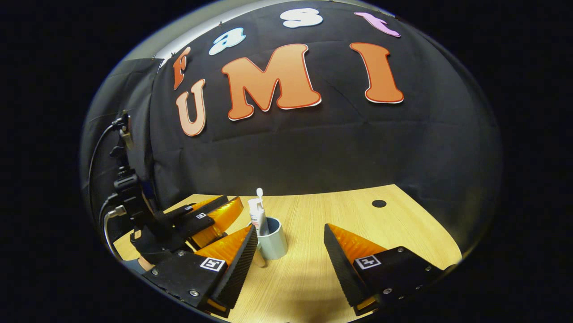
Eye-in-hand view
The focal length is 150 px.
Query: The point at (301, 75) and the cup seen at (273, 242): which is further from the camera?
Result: the point at (301, 75)
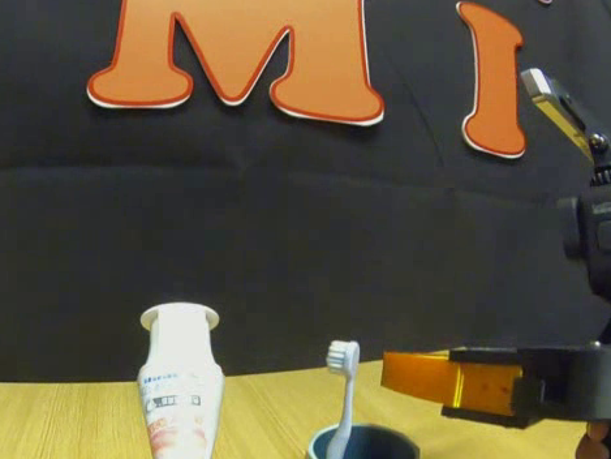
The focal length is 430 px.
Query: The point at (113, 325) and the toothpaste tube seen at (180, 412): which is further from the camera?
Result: the point at (113, 325)
